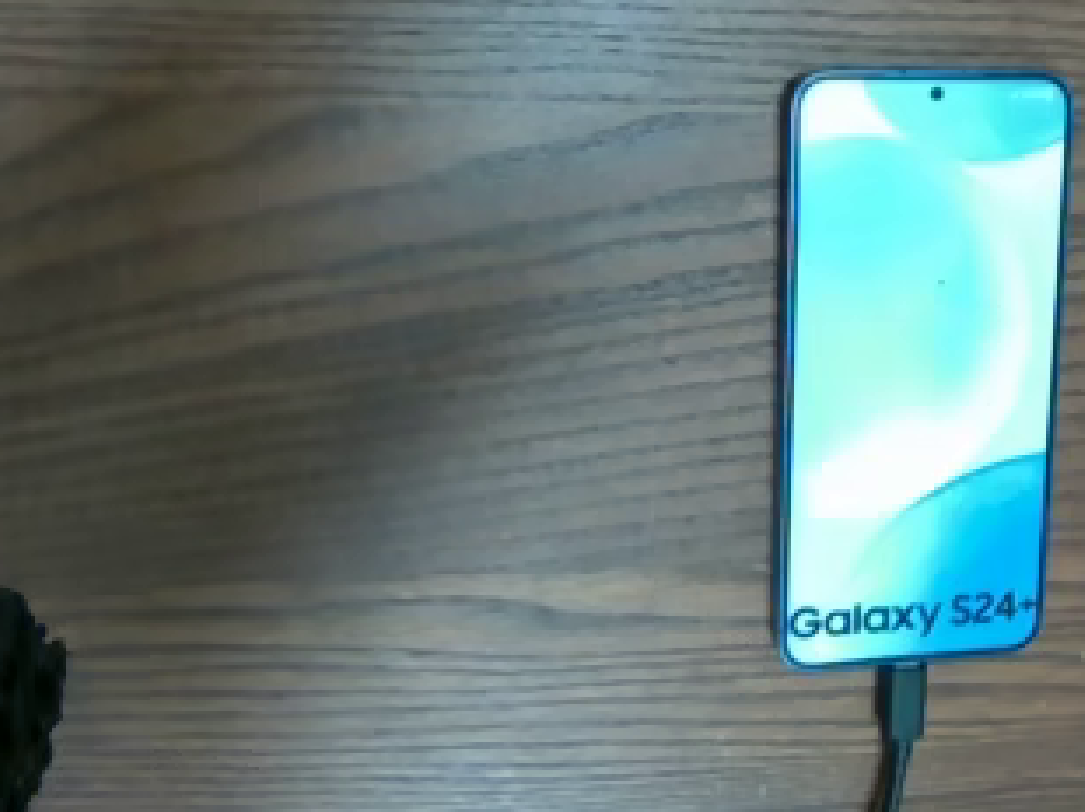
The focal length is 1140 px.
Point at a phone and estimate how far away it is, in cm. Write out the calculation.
Position in the image: (929, 152)
Edges: (914, 659), (930, 71)
Apparent span = sqrt((930 - 914)**2 + (659 - 71)**2) = 588 px
Physical span ~ 15.7 cm
Distance from the camera = focal length * physical span / apparent span = 1140 * 15.7 / 588 = 30.4 cm
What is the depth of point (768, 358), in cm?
29.7
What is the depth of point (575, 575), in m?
0.297
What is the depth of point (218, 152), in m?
0.266
